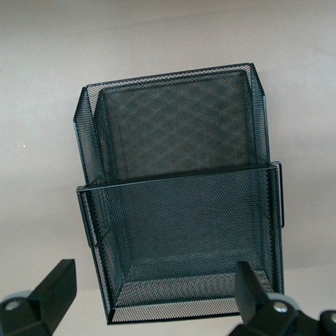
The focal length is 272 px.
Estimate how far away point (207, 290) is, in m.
0.422
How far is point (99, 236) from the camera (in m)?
0.384
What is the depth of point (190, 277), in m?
0.475
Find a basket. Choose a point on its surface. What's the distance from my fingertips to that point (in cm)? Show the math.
Where the fingertips would meet: at (158, 267), depth ≈ 16.4 cm
Basket: at (181, 196), depth ≈ 47.8 cm
Forward = object depth - fingertip depth = 47.8 - 16.4 = 31.4 cm
Right of the fingertips ≈ 2.1 cm
Down from the fingertips ≈ -1.1 cm
Straight-line distance = √(forward² + right² + down²) = √(31.4² + 2.1² + (-1.1)²) = 31.5 cm
